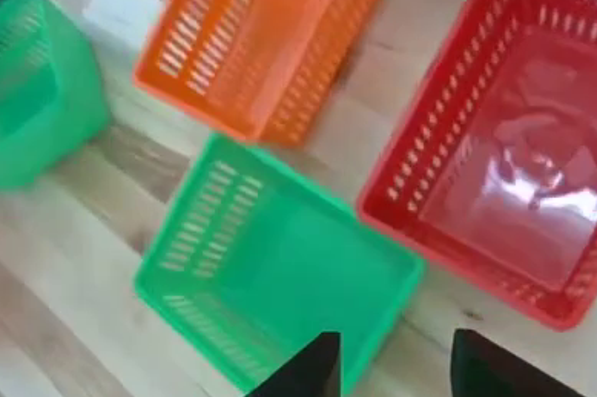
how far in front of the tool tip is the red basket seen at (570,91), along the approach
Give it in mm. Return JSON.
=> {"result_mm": 199}
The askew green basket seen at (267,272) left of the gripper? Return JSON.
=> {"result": true}
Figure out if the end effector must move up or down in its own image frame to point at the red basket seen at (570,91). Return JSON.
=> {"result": "up"}
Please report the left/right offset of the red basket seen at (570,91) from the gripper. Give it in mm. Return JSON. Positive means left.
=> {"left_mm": -115}
